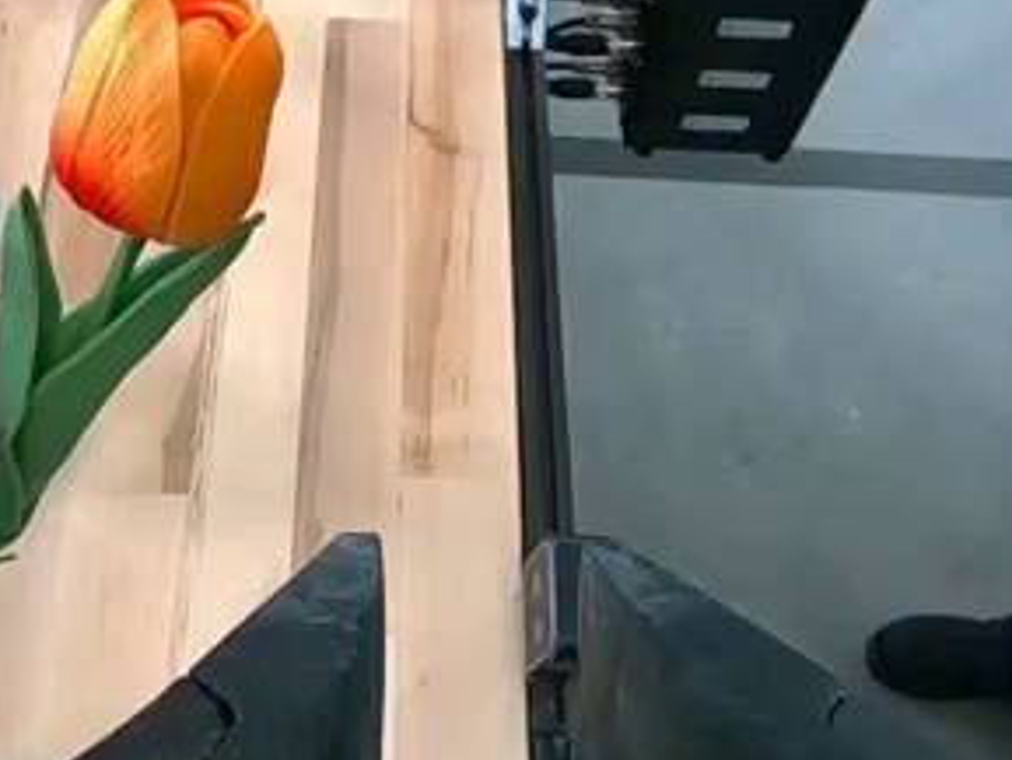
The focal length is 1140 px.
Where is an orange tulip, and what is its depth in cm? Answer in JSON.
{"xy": [180, 61], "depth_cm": 17.0}
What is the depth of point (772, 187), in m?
1.782
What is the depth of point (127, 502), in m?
0.477
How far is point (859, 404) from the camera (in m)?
1.596
